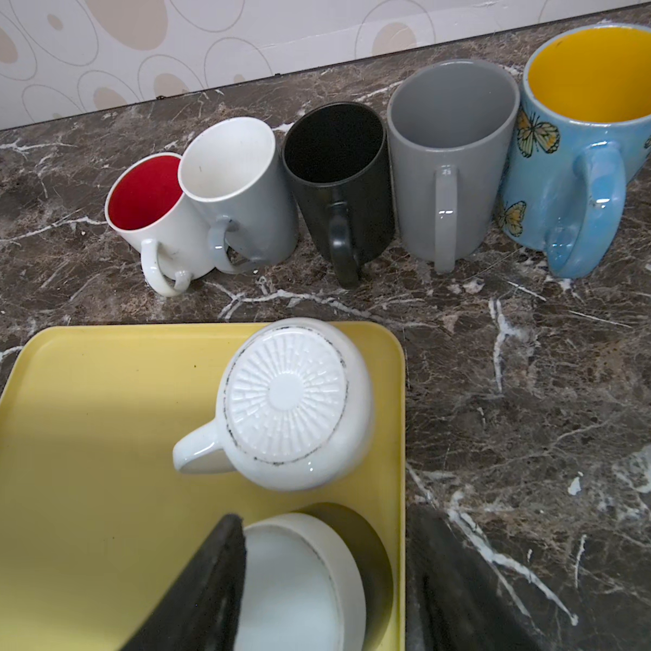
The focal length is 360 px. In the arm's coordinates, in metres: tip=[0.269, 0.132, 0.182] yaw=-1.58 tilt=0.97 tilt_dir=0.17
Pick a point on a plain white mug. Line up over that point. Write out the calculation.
Plain white mug: at (300, 585)
Spot straight below the gripper: (389, 527)
Offset right in the image ≈ -0.028 m
Offset up in the image ≈ -0.019 m
Image right, in the arm's axes = (cos(yaw), sin(yaw)) = (cos(-1.58), sin(-1.58)) = (-0.009, -1.000)
Image up, in the arm's axes = (-sin(yaw), cos(yaw)) = (1.000, -0.009)
Move = offset right × image right + offset up × image up = -0.028 × (-0.009, -1.000) + (-0.019) × (1.000, -0.009) = (-0.019, 0.028) m
New position = tip + move = (0.269, 0.132) + (-0.019, 0.028) = (0.250, 0.160) m
Length of the move = √((-0.019)² + 0.028²) = 0.034 m
Already lined up (within 0.02 m)? 0.034 ≥ 0.02, so no
